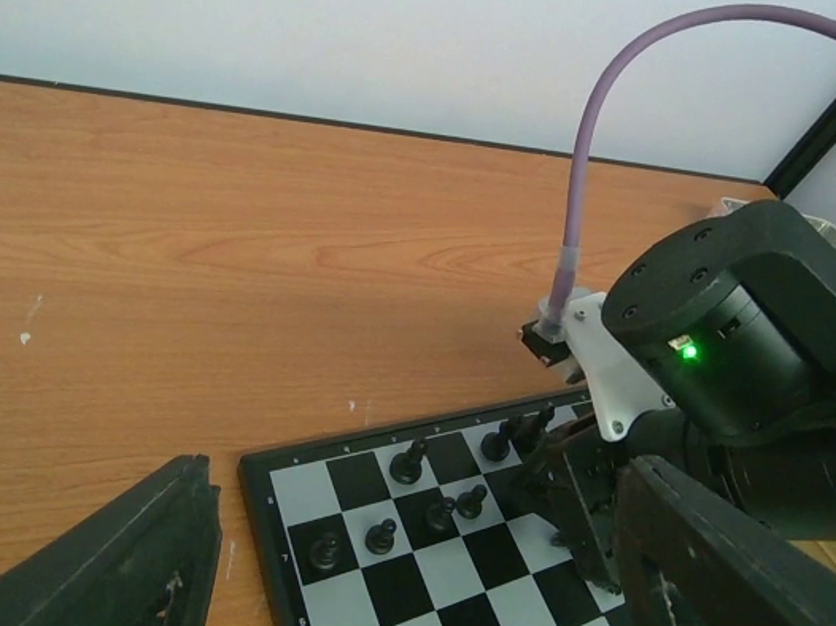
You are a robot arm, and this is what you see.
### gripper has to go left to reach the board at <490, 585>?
no

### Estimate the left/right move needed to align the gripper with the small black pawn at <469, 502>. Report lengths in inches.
right: 1.2

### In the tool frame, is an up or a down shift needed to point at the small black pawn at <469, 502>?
down

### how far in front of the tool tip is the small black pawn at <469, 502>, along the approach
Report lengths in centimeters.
20.3

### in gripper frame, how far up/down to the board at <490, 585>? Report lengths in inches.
down: 9.0

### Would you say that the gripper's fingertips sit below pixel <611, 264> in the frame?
yes

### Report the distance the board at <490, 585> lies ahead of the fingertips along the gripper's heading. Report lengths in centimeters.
16.5

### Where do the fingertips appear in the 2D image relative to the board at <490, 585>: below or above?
above

